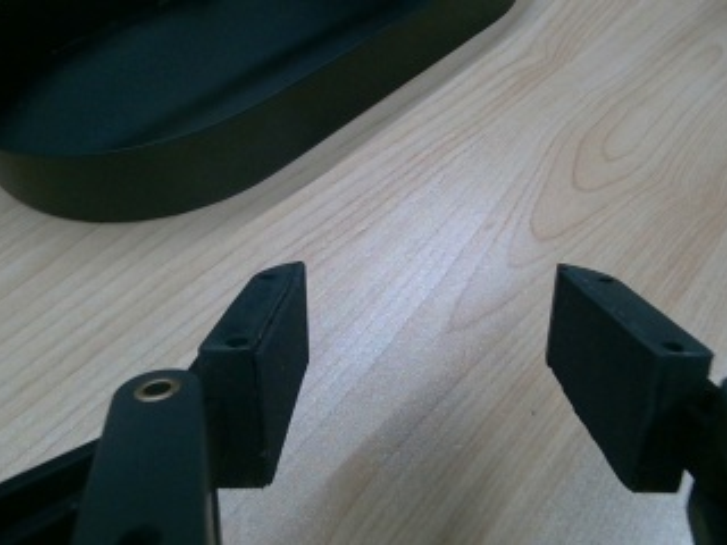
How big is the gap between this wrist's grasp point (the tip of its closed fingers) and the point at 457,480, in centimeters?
4.5

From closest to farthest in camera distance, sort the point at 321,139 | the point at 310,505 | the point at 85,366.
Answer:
the point at 310,505 < the point at 85,366 < the point at 321,139

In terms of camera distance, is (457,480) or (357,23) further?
(357,23)

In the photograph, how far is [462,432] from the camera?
0.415ft

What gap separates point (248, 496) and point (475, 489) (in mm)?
56

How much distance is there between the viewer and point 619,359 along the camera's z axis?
0.074 meters

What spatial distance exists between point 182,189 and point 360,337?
8.2cm

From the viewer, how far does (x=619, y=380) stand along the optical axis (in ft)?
0.245

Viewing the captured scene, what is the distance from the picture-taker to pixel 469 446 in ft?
0.408

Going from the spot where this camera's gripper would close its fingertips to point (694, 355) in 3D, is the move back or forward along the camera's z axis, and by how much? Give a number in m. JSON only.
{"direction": "back", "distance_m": 0.048}

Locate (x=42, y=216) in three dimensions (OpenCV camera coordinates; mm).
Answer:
(-117, -20, 183)

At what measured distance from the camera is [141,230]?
6.93 inches

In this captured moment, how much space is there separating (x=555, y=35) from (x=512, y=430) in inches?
7.80

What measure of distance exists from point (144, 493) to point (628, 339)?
0.066 metres

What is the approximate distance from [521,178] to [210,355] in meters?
0.143

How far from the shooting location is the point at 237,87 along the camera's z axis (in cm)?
22.1

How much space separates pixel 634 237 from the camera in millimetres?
159

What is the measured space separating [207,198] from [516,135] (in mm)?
120

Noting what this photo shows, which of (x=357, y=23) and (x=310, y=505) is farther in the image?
(x=357, y=23)

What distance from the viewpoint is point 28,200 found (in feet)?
0.589

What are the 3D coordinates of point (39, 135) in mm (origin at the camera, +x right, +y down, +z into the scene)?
(-134, -57, 208)

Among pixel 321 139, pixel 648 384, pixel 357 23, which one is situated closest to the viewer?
pixel 648 384

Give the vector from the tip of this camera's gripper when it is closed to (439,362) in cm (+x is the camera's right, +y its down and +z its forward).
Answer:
(0.8, 1.8, 2.6)

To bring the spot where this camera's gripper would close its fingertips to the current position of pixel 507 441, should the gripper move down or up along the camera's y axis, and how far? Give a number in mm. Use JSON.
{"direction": "down", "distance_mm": 36}

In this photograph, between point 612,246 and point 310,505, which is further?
point 612,246

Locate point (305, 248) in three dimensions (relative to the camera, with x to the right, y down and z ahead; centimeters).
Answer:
(-1.9, -0.8, 16.7)

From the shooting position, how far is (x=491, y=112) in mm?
203
